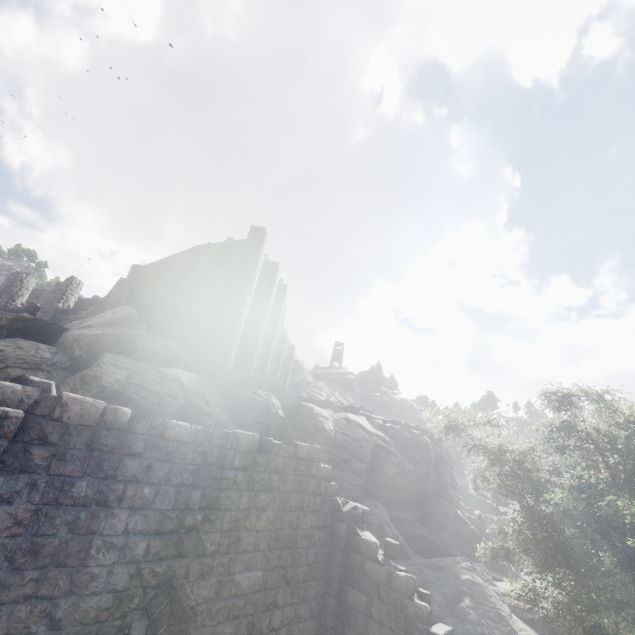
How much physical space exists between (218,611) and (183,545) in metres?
1.76

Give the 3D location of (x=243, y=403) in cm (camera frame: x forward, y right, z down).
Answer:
(1689, -393, 457)

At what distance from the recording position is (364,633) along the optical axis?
26.8ft

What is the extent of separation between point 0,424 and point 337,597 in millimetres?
9258

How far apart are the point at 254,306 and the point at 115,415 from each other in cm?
2161

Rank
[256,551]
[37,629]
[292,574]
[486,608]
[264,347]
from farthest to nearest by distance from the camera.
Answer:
[264,347]
[486,608]
[292,574]
[256,551]
[37,629]

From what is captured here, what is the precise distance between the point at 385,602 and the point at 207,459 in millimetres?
6014

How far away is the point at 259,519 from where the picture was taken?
25.2 feet

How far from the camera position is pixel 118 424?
18.7ft

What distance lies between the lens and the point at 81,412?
5.35m

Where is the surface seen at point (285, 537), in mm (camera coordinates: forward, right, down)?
(8219, -835, 5689)

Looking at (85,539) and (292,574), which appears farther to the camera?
(292,574)

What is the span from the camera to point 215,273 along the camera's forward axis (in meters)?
25.2

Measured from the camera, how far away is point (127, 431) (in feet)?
19.4

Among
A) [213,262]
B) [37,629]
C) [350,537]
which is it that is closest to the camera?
[37,629]

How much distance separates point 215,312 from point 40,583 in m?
19.9

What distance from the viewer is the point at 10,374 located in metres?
13.3

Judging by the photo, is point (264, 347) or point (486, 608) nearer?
point (486, 608)

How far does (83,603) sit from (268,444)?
411 centimetres

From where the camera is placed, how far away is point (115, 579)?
5.50m

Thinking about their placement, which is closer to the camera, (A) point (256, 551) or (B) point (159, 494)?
(B) point (159, 494)

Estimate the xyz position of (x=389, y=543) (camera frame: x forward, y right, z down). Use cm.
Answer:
(915, 207, 650)

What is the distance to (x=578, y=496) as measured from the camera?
8156 mm
